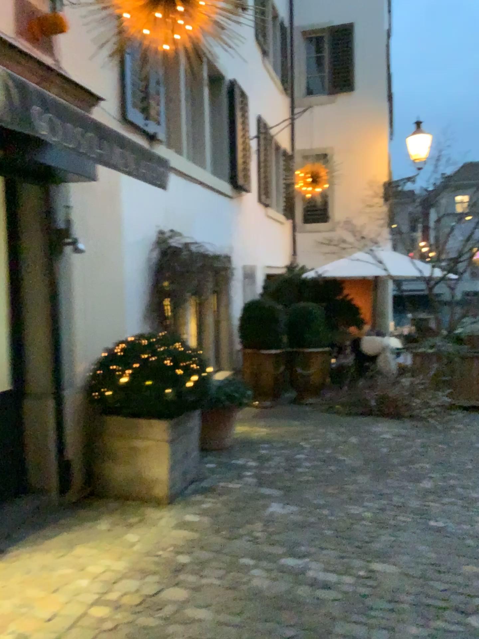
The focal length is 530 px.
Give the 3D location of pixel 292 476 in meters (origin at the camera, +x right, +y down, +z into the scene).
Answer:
(0.41, 1.27, 4.11)

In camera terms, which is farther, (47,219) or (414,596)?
(47,219)

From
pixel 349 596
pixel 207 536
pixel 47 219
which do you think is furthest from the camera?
pixel 47 219

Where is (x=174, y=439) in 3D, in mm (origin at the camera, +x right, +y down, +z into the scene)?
(-445, 883, 3711)

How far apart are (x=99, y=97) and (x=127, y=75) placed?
0.58m

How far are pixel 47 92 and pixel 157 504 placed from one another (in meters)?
2.54

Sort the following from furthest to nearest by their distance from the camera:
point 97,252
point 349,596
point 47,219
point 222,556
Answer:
point 97,252, point 47,219, point 222,556, point 349,596

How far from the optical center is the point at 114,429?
3.64 metres

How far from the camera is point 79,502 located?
3516 millimetres

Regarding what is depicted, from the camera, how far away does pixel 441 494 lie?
3.78 m

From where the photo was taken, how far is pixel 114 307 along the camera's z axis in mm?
4242

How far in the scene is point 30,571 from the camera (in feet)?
8.41

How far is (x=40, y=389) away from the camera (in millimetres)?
3453

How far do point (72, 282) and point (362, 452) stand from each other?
2.98m

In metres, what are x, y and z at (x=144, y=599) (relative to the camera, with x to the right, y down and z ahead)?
(-0.42, 1.27, 2.37)

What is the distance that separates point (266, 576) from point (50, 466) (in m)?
1.64

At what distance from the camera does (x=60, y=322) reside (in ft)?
11.5

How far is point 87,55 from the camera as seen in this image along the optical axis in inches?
146

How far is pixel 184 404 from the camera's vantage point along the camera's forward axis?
11.9 feet

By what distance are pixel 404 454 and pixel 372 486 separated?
3.27ft

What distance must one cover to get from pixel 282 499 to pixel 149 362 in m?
1.30

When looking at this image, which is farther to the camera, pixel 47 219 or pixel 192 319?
pixel 192 319

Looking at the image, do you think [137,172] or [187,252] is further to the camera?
[187,252]
